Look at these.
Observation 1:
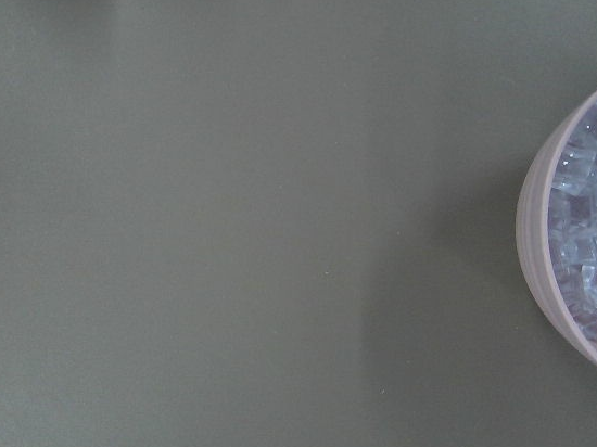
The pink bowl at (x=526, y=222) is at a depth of 30.5 cm.
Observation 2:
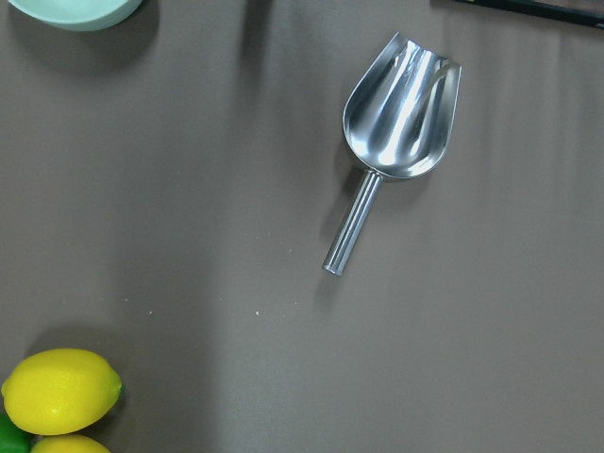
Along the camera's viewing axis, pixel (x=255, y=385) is 40.7 cm out.
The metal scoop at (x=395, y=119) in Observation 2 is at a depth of 40.1 cm.
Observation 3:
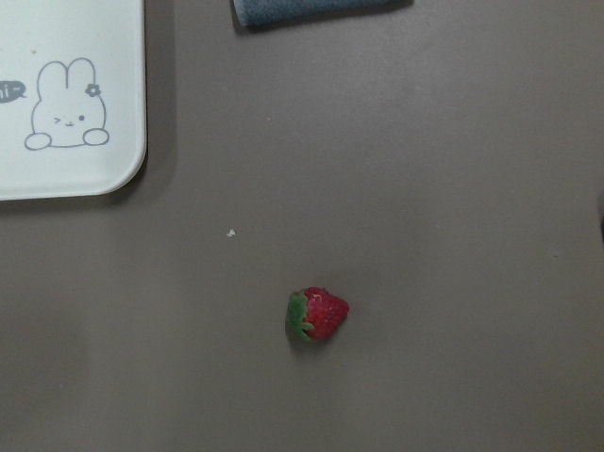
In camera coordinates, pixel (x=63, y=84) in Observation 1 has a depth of 35.2 cm.
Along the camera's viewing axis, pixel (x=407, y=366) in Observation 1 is 36.0 cm out.
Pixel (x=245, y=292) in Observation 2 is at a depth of 40.8 cm.
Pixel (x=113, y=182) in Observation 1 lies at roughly 35.1 cm from the camera.
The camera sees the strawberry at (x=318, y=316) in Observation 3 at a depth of 24.9 cm.
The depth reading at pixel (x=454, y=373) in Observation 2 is 42.1 cm.
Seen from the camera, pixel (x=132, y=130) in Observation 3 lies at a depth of 29.4 cm.
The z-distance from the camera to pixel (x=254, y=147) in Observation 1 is 35.9 cm.
